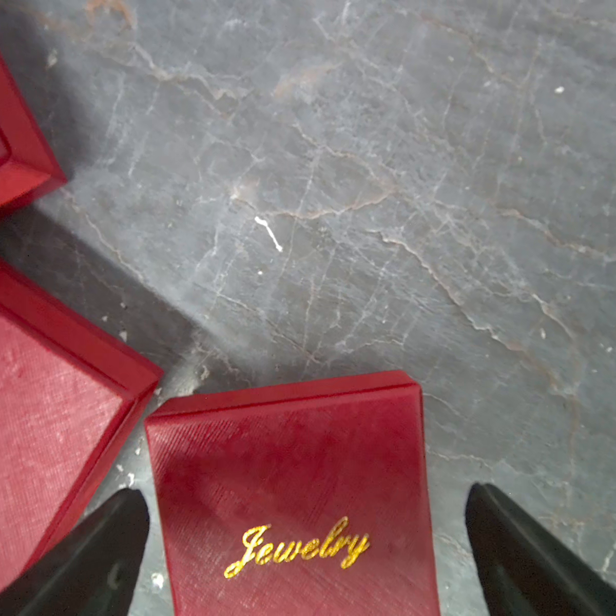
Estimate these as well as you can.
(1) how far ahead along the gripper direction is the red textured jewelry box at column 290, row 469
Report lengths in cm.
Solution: Roughly 0.9 centimetres ahead of the tips.
